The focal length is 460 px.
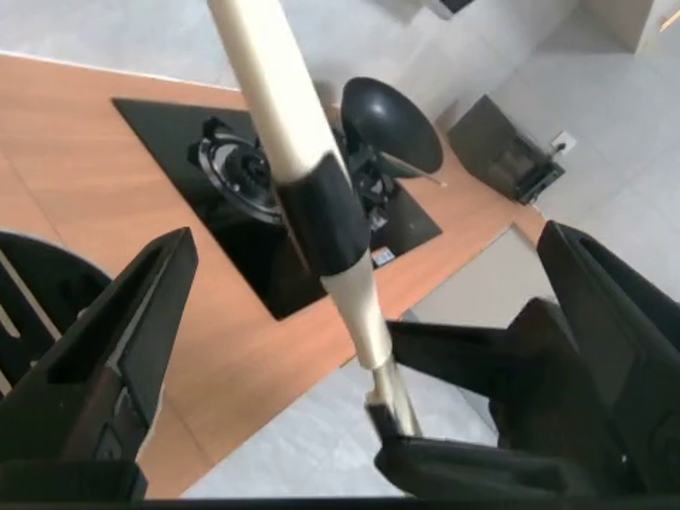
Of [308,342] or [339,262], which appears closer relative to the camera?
[339,262]

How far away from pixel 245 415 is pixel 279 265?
268 mm

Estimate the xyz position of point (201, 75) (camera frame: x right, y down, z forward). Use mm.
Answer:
(-267, -346, 881)

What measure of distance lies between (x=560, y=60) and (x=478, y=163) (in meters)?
0.49

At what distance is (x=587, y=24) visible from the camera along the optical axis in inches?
58.09

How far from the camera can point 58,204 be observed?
50.3cm

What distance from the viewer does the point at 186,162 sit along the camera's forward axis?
2.344ft

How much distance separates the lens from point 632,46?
1.49m

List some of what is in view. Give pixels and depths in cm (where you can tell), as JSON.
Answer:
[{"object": "knife", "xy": [308, 184]}, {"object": "tabletop", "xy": [12, 142], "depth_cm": 51.4}, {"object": "black pan", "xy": [388, 121], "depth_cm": 105.4}, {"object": "black hob", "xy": [190, 142], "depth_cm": 75.3}]

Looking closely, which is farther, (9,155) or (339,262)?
(9,155)

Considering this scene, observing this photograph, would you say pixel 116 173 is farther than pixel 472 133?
No

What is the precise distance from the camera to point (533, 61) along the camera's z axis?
1.58 meters

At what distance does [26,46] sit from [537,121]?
4.869ft

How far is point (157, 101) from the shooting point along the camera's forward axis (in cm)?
77.5

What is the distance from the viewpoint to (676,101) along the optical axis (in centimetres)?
137.3

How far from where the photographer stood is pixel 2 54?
0.60m

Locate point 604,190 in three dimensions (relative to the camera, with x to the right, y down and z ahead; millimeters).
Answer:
(867, -212, 1500)

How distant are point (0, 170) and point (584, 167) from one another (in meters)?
1.58
